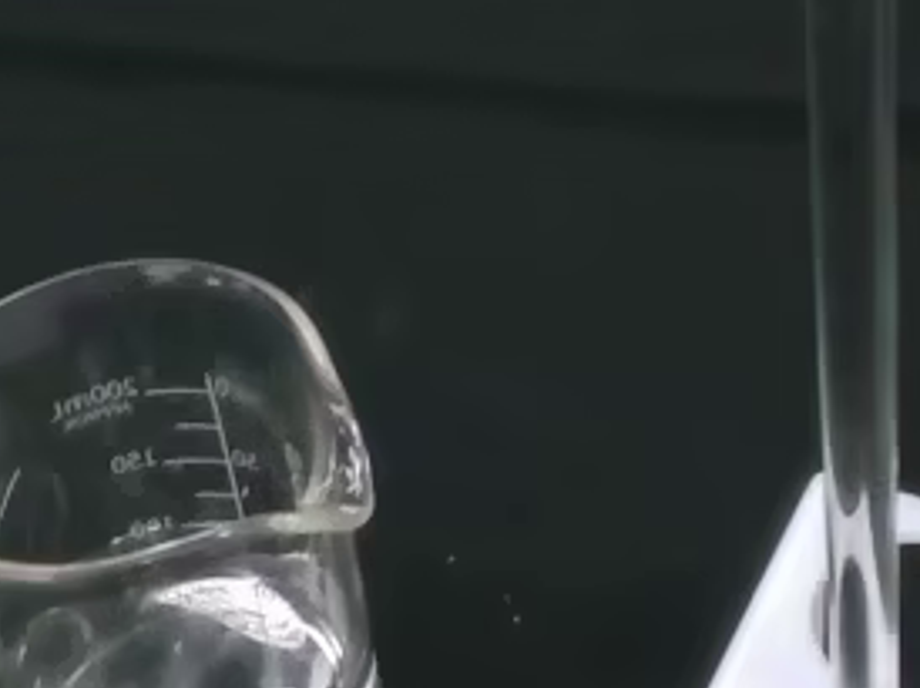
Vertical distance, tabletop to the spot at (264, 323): 9 cm
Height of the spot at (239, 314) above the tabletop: 9 cm
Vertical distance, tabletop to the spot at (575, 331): 0 cm
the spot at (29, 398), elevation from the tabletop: 8 cm
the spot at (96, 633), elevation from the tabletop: 8 cm
